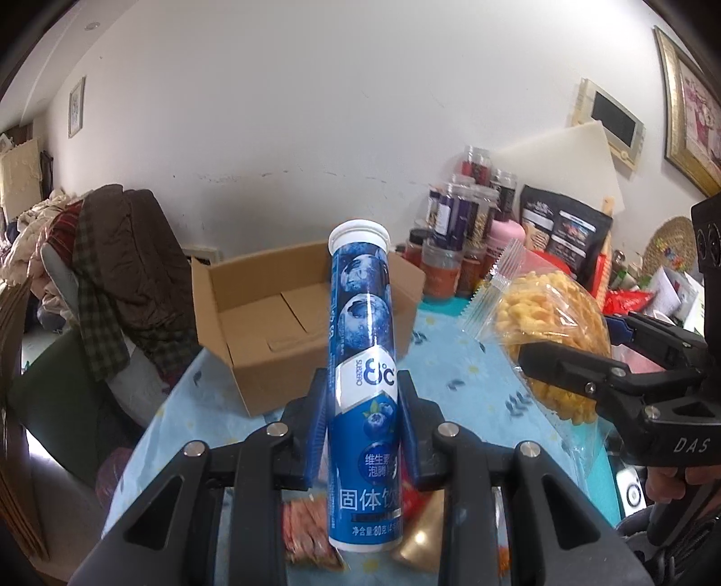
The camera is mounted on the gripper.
| the spot at <431, 85> z-depth | 47.1 centimeters. |
| farther target (the spot at <531, 194>, the spot at <232, 404>) | The spot at <531, 194>. |
| the spot at <232, 404> / the spot at <447, 143> distance | 65.9 centimeters. |
| depth to the spot at <141, 226> | 62.3 centimeters. |
